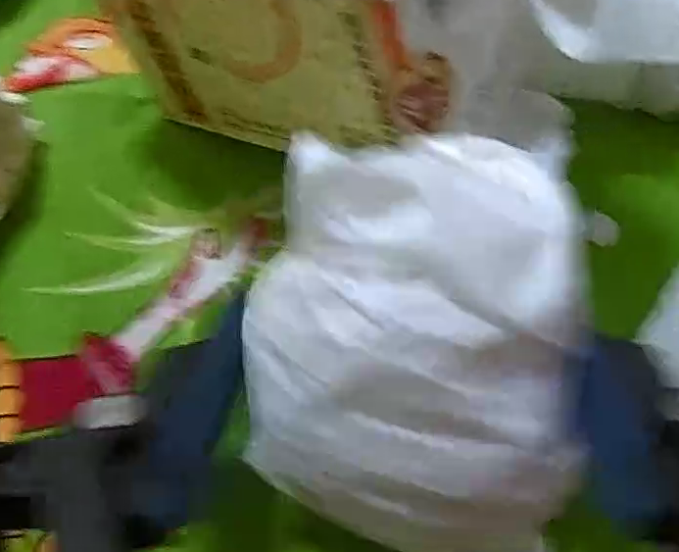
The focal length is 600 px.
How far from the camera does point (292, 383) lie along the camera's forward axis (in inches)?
3.67

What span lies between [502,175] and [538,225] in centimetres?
1.0

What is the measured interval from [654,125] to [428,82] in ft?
0.424

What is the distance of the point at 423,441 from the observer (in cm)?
8.8

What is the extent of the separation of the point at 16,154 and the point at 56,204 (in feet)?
0.060

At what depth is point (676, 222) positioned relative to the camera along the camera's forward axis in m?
0.170

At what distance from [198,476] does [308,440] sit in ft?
0.063

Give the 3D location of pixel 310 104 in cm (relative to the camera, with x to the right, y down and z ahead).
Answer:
(-0.6, -3.5, 12.2)

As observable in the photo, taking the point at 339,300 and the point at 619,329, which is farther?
the point at 619,329

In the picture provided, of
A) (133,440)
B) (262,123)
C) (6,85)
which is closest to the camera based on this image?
(133,440)

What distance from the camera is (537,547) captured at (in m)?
0.100

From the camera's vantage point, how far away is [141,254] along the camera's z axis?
0.482ft

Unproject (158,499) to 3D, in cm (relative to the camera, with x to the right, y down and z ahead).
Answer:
(-2.4, 3.0, 7.3)

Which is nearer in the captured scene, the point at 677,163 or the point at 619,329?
the point at 619,329

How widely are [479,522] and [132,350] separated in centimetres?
8.4

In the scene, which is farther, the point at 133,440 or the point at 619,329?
the point at 619,329

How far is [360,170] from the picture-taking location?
96 mm

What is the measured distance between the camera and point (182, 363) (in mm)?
96

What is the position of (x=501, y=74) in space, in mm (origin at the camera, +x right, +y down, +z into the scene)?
(34, -42, 119)

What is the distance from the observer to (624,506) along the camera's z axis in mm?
69

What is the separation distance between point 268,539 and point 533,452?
0.195 ft

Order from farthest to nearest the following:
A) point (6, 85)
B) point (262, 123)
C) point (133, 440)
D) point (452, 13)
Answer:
point (6, 85)
point (262, 123)
point (452, 13)
point (133, 440)

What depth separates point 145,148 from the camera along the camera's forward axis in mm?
163
